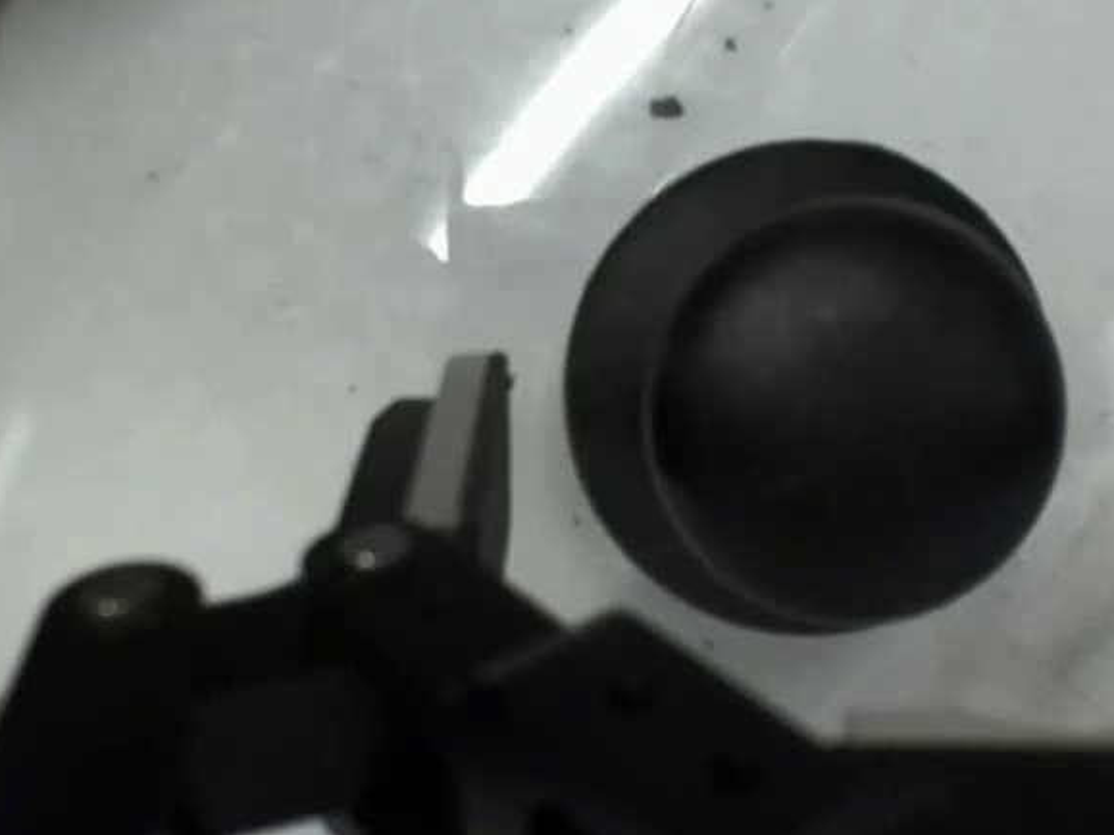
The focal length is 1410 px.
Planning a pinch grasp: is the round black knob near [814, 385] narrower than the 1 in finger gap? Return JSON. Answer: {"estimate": false}
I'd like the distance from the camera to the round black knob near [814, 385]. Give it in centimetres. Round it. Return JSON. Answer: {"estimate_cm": 16}
